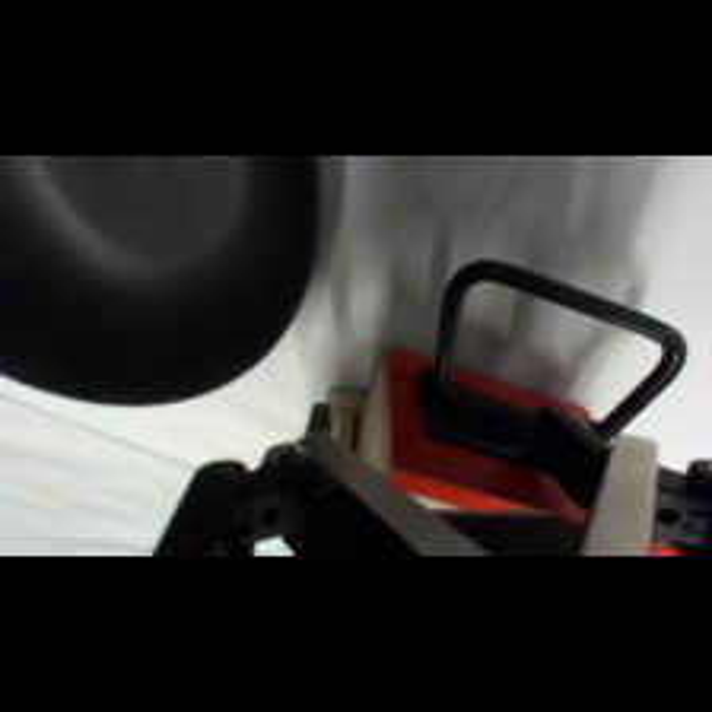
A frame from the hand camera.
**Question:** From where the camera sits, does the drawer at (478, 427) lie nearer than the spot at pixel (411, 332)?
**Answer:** yes

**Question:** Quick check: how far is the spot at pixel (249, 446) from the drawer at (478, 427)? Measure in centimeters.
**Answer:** around 16.3 centimeters

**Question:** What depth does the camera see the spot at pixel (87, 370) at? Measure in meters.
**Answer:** around 0.170 meters

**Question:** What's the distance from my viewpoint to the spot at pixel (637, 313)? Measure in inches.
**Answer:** around 5.9 inches

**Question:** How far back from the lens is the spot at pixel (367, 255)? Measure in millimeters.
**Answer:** around 186 millimeters

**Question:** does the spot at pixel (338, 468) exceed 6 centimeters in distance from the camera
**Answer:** yes

